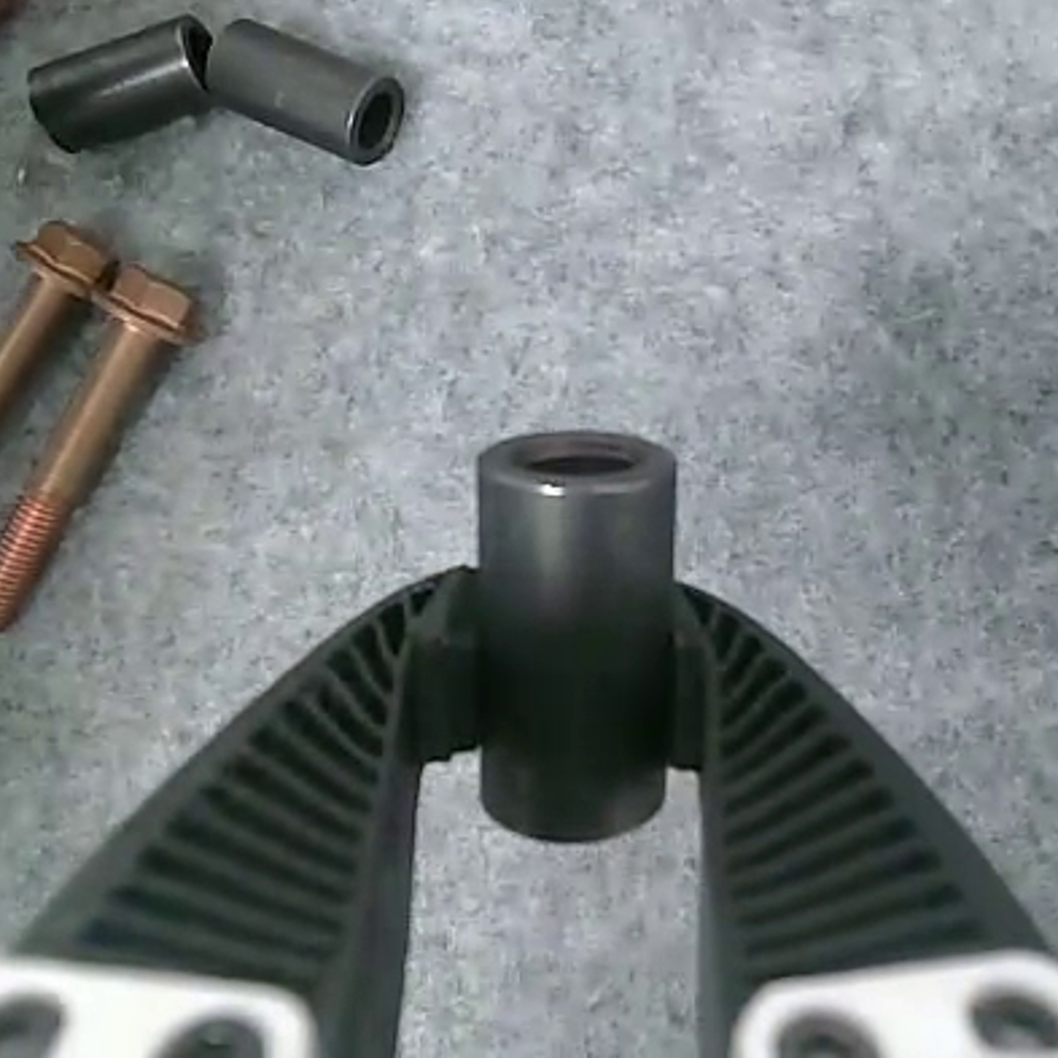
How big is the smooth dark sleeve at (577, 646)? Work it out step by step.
Actual size ≈ 4.1 cm
Edge pixels: (577, 432), (577, 841)
Size in the image = 841 - 432 = 409 px
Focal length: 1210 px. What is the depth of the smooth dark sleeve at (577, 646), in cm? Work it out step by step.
Distance from the camera = focal length × actual size / size in the image = 1210 × 4.1 / 409 = 12.1 cm
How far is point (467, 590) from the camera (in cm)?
12.8
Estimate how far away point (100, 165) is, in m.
0.250
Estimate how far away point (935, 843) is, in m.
0.091
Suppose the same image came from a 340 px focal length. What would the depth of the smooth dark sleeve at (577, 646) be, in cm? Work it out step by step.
Distance from the camera = focal length × actual size / size in the image = 340 × 4.1 / 409 = 3.4 cm
